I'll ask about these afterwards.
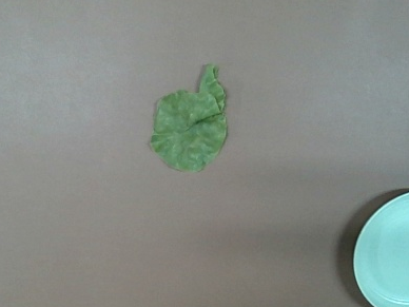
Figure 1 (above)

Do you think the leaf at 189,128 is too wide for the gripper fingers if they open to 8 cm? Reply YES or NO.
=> YES
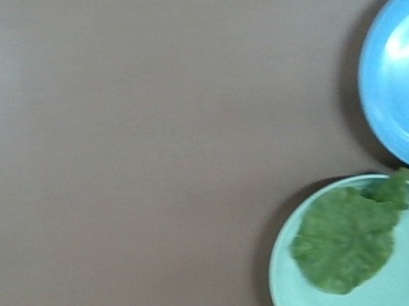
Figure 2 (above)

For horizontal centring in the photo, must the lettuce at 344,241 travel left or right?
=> left
